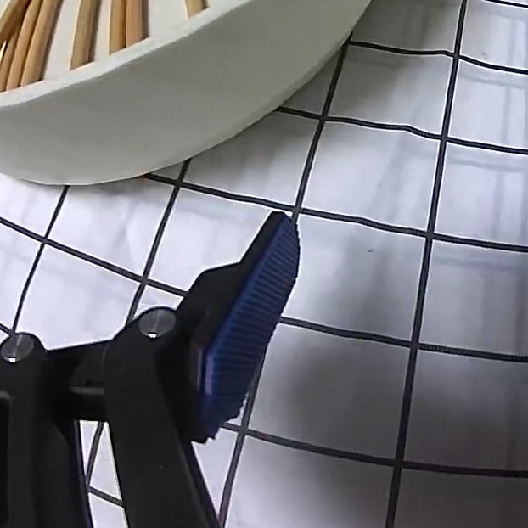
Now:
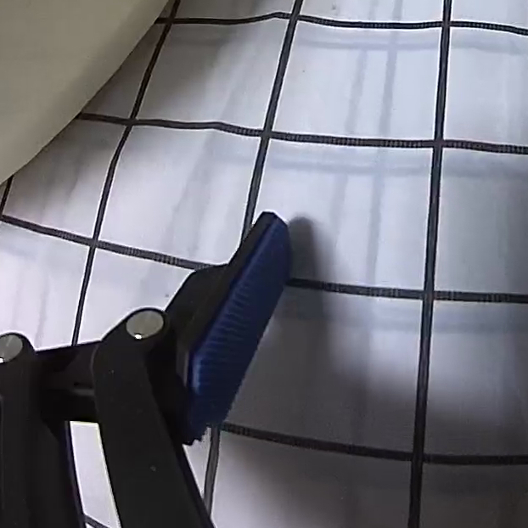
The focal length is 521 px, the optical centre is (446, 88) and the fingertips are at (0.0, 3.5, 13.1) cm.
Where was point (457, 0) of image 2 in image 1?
out of view
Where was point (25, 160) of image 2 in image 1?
[220, 140]
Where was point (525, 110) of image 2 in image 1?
out of view
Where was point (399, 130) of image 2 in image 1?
out of view
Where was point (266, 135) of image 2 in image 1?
[443, 139]
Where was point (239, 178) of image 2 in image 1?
[427, 167]
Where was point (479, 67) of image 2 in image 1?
out of view
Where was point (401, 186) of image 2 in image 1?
out of view
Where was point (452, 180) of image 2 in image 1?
out of view
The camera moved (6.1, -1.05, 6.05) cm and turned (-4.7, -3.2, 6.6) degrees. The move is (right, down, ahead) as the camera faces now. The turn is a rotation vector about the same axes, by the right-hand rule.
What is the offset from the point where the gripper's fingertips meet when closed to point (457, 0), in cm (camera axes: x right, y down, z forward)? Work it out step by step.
Same point in image 1: out of view, so can't triangulate
Depth ≈ 16.2 cm
Right of the camera = (x − centre x) × depth ÷ focal length = (457 − 446) × 16.2 ÷ 521 = 0.3 cm
Down from the camera = (y − centre y) × depth ÷ focal length = (0 − 88) × 16.2 ÷ 521 = -2.7 cm
From the fingertips = (right, down, depth) − fingertips = (0.3, -2.7, 16.2) − (0.0, 3.5, 13.1) = (0.3, -6.2, 3.1) cm
Would closing now pinch that exact spot? no
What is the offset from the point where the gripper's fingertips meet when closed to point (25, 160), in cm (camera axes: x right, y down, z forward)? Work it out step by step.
Same point in image 1: (220, 140)
Lens distortion: too large to triangulate
Depth ≈ 11.7 cm
Right of the camera ≈ -12.6 cm
Down from the camera ≈ 2.2 cm
From the fingertips = (right, down, depth) − fingertips = (-12.6, 2.2, 11.7) − (0.0, 3.5, 13.1) = (-12.6, -1.3, -1.4) cm
Would closing now pinch that exact spot? no
